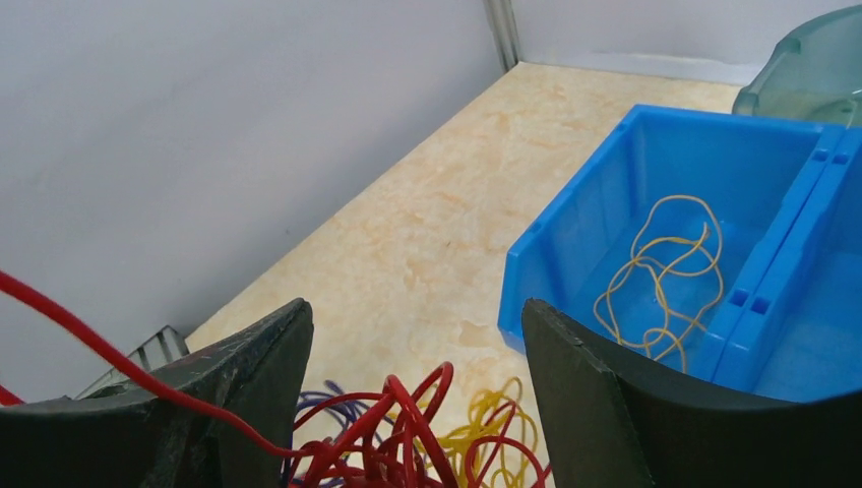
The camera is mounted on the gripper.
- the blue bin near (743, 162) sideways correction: 26.3 cm right
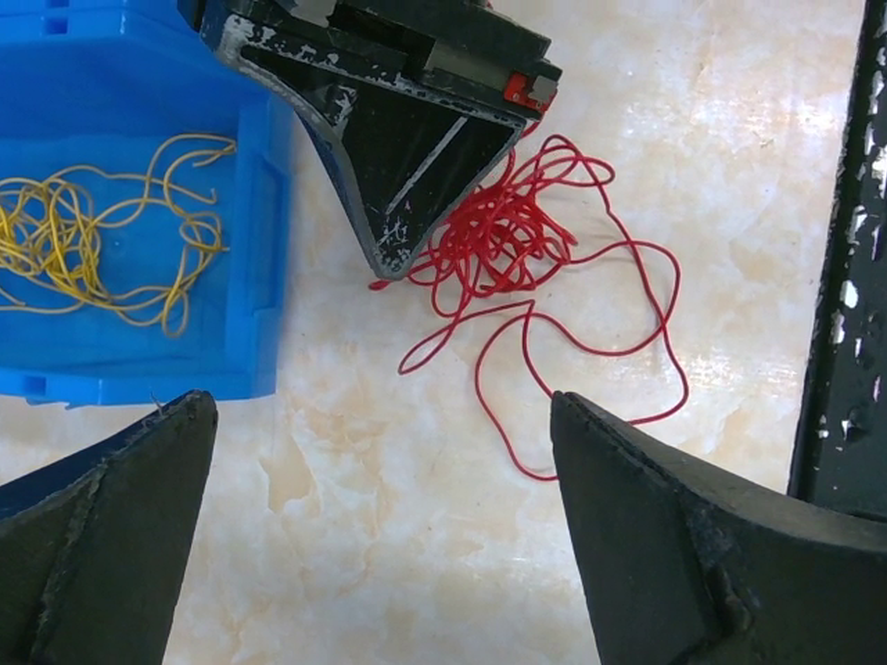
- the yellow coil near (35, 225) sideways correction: 19.7 cm left
